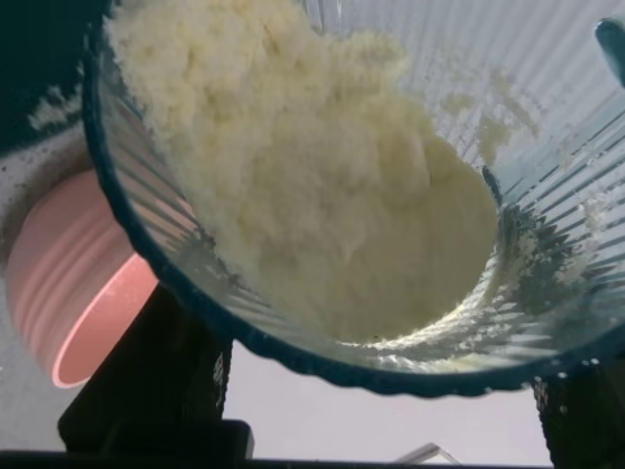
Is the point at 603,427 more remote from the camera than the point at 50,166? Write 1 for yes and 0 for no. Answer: 0
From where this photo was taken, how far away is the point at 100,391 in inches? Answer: approximately 3 inches
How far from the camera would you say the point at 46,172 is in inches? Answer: approximately 9 inches
